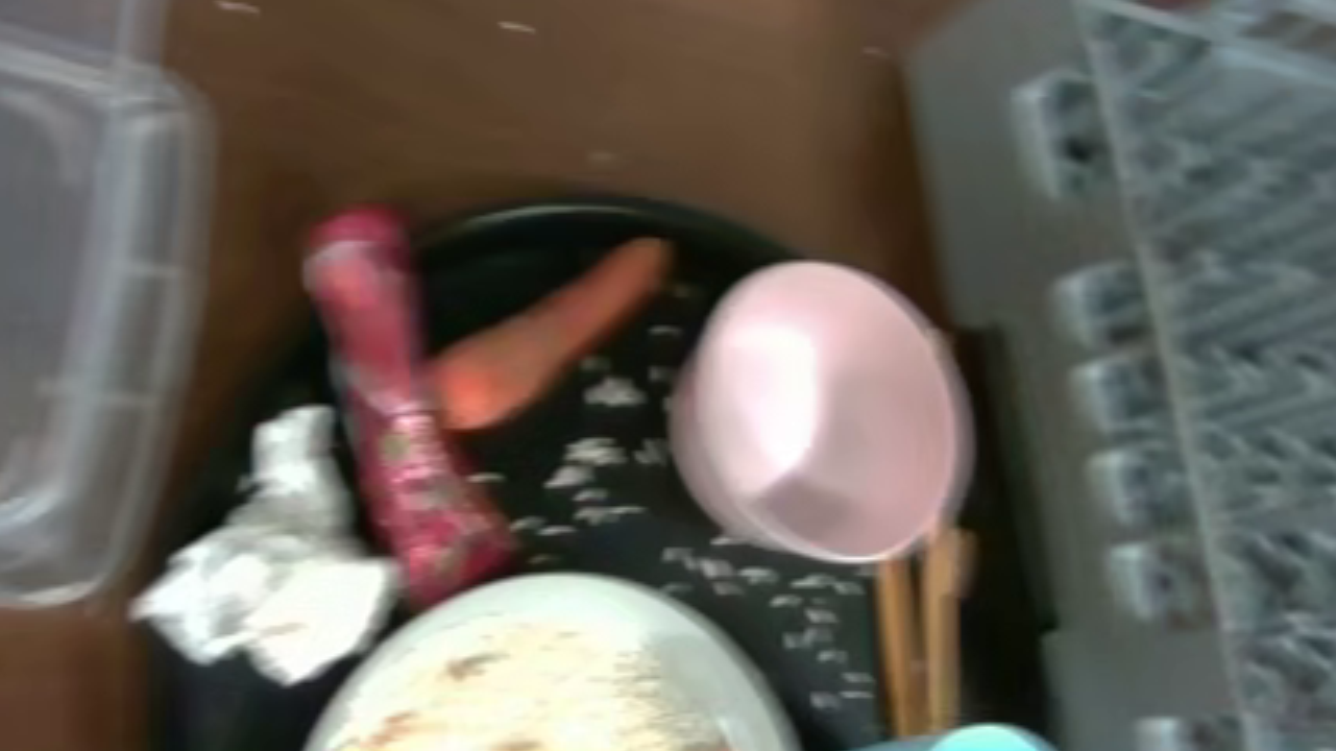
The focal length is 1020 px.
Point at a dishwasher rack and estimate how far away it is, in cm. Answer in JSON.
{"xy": [1274, 192], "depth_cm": 55.4}
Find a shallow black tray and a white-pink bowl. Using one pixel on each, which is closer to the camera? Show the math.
Shallow black tray: pixel (229, 721), depth ≈ 32.0 cm
White-pink bowl: pixel (821, 417), depth ≈ 44.6 cm
Compare the depths: 32.0 < 44.6
Answer: shallow black tray
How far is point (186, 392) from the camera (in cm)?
34.3
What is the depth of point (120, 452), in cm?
32.7
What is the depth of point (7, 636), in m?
0.305
